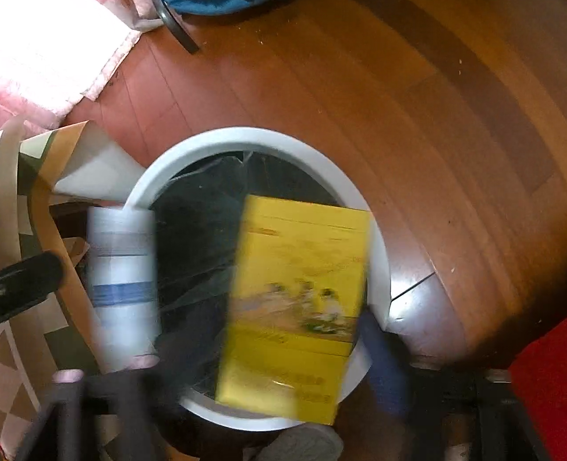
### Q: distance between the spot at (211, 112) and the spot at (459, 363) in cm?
67.6 cm

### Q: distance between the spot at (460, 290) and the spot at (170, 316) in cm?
42.1 cm

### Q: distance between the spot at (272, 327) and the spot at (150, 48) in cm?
87.9 cm

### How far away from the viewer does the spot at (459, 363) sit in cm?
35.6 cm

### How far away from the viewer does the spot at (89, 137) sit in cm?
33.0 cm

